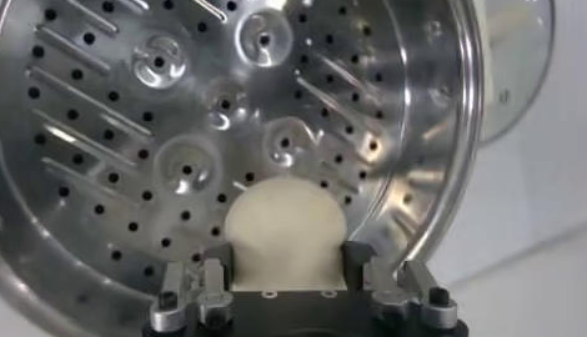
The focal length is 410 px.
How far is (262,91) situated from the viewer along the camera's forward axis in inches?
11.28

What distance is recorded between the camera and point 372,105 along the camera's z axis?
1.037ft

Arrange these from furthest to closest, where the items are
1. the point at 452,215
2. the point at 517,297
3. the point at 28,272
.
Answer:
the point at 517,297, the point at 452,215, the point at 28,272

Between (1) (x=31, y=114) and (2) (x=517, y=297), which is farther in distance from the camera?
(2) (x=517, y=297)

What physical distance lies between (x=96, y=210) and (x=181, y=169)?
0.061 m

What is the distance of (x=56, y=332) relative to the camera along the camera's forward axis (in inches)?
7.75

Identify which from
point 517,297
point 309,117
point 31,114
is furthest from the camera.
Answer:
point 517,297

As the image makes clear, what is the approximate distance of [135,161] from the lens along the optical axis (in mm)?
266

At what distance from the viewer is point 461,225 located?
1.799 ft

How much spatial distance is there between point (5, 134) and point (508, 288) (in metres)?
0.562

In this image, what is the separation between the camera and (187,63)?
0.267 meters

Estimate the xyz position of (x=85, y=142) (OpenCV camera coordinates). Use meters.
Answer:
(-0.133, -0.016, 0.254)

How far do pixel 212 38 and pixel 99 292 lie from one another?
181mm

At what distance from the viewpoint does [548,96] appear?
0.560 meters

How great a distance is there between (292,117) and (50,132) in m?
0.159

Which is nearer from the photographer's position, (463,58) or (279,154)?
(463,58)

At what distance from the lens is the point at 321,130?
1.002 feet

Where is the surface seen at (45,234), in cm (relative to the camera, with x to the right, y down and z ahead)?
(-15.6, 4.1, 24.9)

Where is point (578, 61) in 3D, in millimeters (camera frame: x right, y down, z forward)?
(385, -144, 569)

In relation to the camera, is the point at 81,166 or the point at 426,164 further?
the point at 426,164

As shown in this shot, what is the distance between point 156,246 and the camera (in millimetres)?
279

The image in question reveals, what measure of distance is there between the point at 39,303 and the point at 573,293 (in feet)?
1.823

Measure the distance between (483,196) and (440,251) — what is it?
93 millimetres
